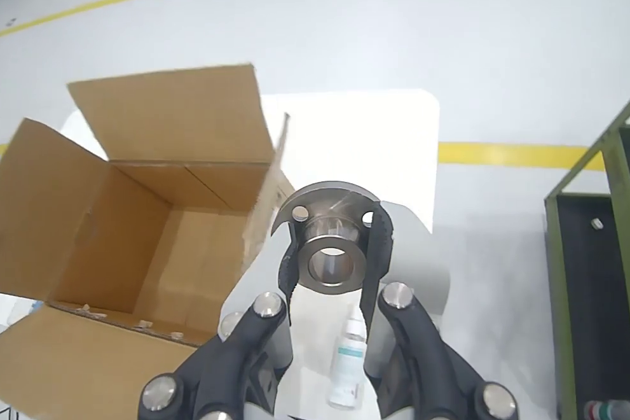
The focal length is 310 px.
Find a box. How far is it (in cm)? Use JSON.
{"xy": [133, 249], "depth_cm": 54.1}
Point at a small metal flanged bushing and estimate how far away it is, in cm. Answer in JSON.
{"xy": [342, 242], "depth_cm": 12.2}
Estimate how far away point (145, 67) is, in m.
1.82
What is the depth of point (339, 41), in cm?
159.5
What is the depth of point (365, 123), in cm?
54.4
